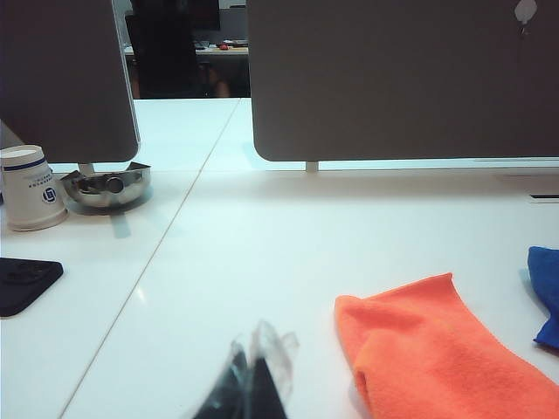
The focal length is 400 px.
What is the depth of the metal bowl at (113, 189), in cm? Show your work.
Actual size ≈ 5.0 cm
Edges: (105, 173), (110, 207)
Size in pixels = √((110 − 105)² + (207 − 173)²) = 34 px
Distance from the camera = focal length × actual size / size in pixels = 400 × 5.0 / 34 = 58.8 cm
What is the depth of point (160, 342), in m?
0.338
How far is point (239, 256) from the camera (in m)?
0.462
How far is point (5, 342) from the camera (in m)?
0.341
